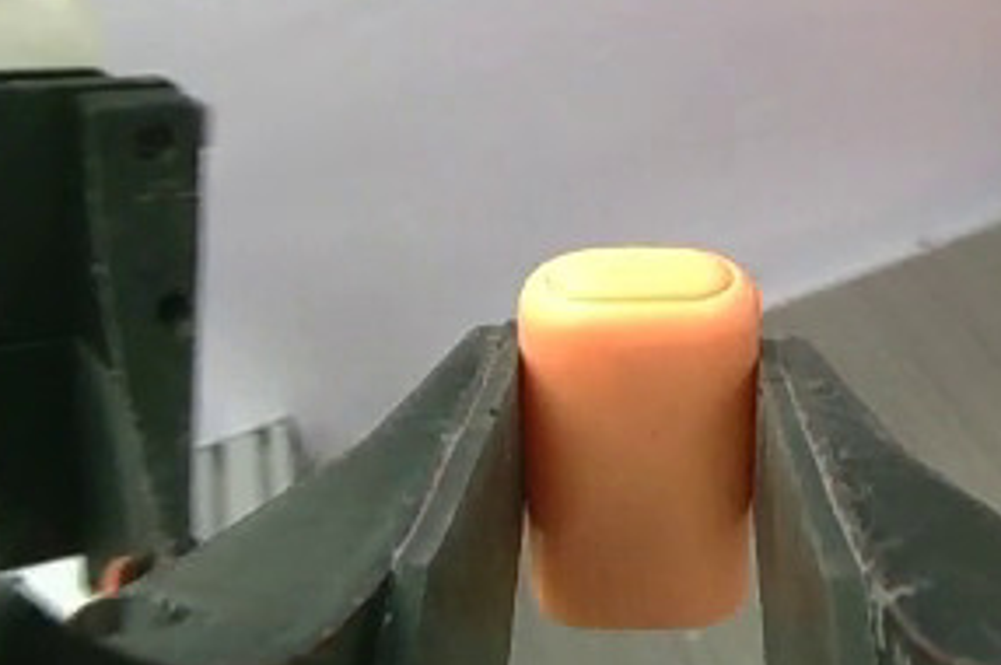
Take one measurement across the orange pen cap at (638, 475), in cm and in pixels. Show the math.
True size ≈ 3.9 cm
Edge pixels: (638, 246), (638, 628)
Size in the image = 628 − 246 = 382 px
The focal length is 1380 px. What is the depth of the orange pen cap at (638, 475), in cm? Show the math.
Distance from the camera = focal length × true size ÷ size in the image = 1380 × 3.9 ÷ 382 = 14.1 cm
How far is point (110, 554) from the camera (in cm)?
25.0
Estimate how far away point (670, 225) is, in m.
0.878
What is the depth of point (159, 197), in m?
0.256
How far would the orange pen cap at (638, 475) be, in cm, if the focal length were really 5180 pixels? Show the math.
Distance from the camera = focal length × true size ÷ size in the image = 5180 × 3.9 ÷ 382 = 52.9 cm
